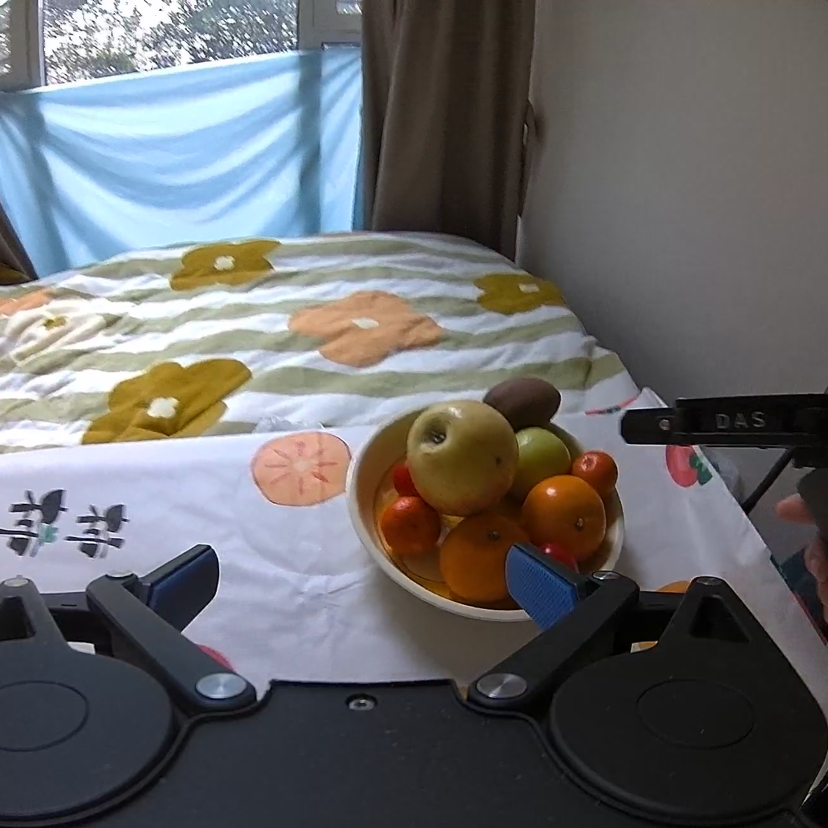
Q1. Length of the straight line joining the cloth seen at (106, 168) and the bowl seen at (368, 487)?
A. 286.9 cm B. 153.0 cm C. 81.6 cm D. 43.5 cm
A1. B.

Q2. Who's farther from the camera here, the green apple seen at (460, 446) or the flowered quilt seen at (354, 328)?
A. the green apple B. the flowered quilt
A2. B.

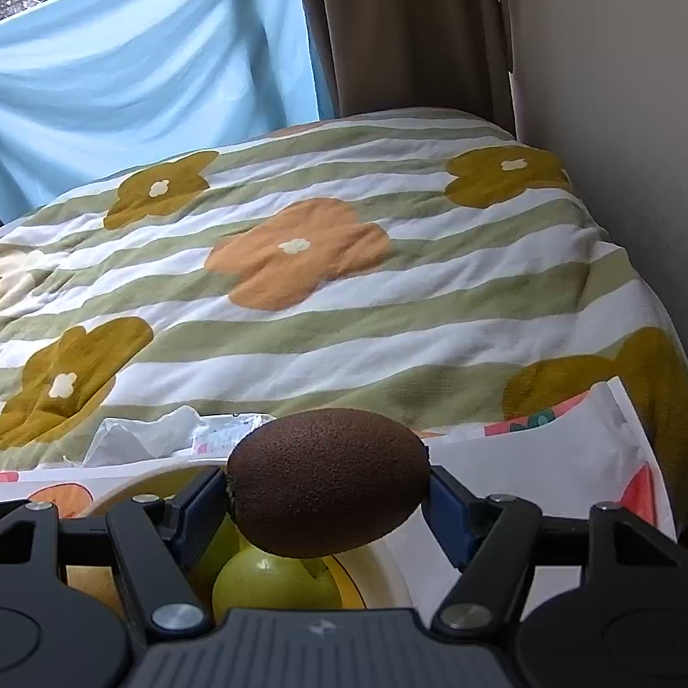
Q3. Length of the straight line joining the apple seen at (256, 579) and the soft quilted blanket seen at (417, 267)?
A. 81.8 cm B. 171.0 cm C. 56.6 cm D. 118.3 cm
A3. C.

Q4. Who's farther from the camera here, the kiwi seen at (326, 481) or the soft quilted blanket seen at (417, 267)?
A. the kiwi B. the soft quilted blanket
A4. B.

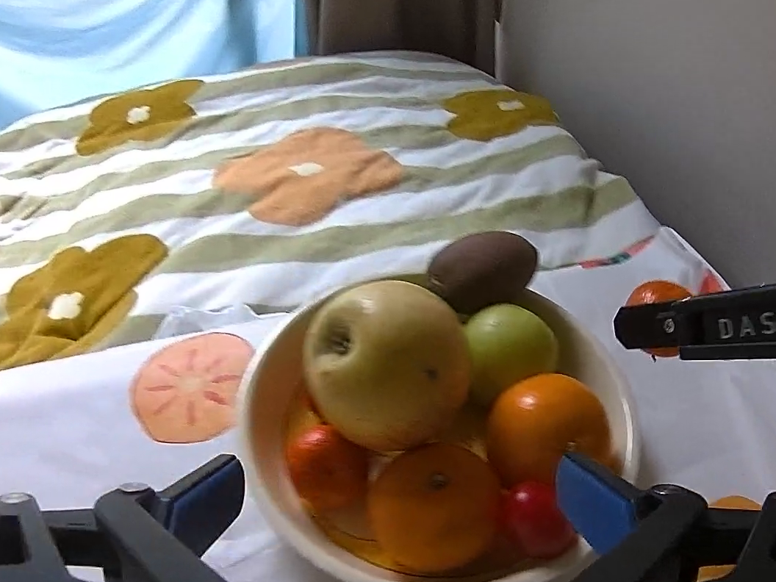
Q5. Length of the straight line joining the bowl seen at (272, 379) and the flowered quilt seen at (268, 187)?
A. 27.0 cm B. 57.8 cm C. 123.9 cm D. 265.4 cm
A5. B.

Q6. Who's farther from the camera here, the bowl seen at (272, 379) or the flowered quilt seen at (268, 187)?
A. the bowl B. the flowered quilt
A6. B.

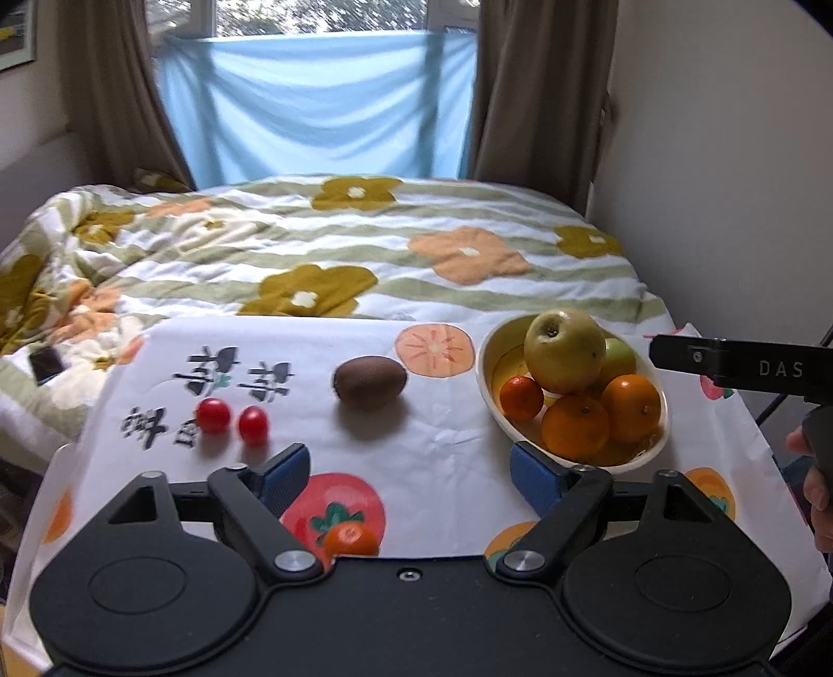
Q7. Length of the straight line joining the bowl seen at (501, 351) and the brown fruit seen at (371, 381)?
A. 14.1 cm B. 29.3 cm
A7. A.

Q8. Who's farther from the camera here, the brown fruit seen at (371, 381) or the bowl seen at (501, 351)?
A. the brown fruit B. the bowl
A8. B.

